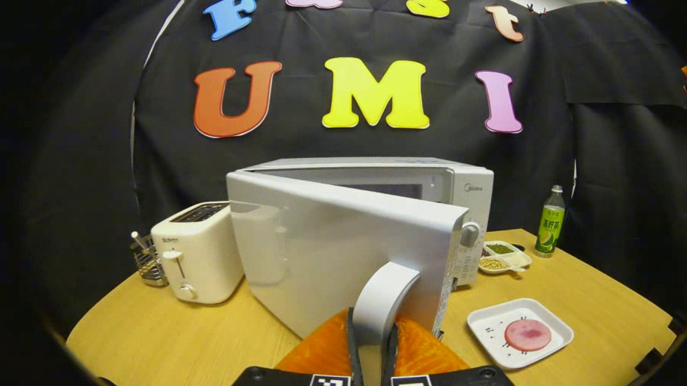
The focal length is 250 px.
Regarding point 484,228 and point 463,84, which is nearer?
point 484,228

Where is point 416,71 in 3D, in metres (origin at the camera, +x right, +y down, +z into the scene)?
(0.229, -0.481, 0.708)

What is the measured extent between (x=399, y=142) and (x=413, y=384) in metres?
0.743

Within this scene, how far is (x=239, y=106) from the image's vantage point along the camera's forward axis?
2.227ft

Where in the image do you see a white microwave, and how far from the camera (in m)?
(427, 179), 0.345 m

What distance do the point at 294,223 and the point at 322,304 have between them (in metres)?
0.080

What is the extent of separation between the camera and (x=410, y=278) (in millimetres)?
111

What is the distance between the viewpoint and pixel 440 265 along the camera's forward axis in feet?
0.347

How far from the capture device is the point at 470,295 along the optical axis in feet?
1.114

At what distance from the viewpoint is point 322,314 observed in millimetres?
185

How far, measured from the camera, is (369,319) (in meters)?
0.105

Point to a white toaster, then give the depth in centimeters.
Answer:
(198,251), 31.7 centimeters

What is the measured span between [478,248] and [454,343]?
0.182 m

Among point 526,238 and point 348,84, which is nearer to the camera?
point 526,238

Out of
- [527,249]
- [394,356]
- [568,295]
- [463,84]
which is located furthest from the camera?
[463,84]

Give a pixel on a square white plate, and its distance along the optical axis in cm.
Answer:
(493,322), 25.2 cm

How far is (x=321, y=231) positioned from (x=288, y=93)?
2.217ft

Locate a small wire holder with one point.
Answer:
(149, 262)

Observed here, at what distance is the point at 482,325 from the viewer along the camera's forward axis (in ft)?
0.823

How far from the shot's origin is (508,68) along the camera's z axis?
0.666 metres

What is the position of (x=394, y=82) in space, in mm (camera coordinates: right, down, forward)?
(152, -417, 710)

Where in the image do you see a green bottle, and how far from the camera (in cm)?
[551,222], 40.4 cm
